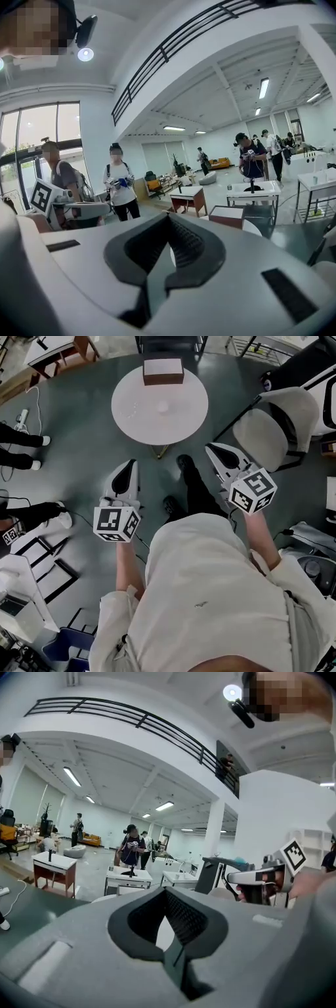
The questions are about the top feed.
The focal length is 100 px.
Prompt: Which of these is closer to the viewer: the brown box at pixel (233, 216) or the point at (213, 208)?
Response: The brown box at pixel (233, 216) is closest.

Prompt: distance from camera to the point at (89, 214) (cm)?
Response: 16.9 centimetres, roughly.

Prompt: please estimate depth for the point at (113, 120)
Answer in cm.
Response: 366.9 centimetres.

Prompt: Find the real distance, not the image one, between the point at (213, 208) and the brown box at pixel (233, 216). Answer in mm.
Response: About 163 millimetres apart.

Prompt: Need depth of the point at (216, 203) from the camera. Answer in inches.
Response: 100.4 inches, roughly.

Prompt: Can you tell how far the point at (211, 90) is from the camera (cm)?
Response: The camera is 204.1 centimetres from the point at (211, 90).

